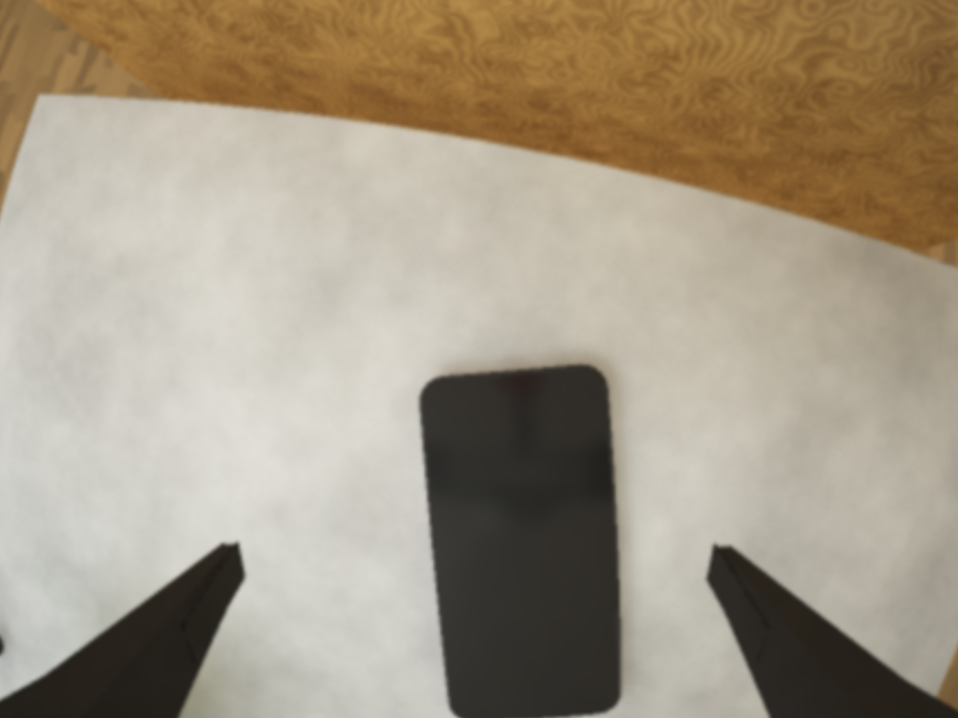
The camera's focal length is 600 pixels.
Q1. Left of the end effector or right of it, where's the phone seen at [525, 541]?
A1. Should be right.

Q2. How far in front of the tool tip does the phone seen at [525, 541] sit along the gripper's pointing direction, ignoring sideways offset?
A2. The phone seen at [525, 541]: 93mm.

